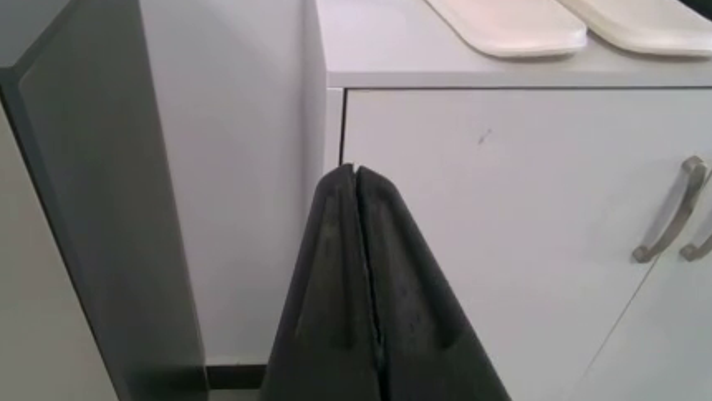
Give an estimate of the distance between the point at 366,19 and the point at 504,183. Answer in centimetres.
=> 12.0 cm
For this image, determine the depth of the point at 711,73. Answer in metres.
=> 0.280 m
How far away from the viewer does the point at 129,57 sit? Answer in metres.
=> 0.431 m
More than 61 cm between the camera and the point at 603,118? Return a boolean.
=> false
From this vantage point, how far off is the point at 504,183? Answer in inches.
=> 12.2 in
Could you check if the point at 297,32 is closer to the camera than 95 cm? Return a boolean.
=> true
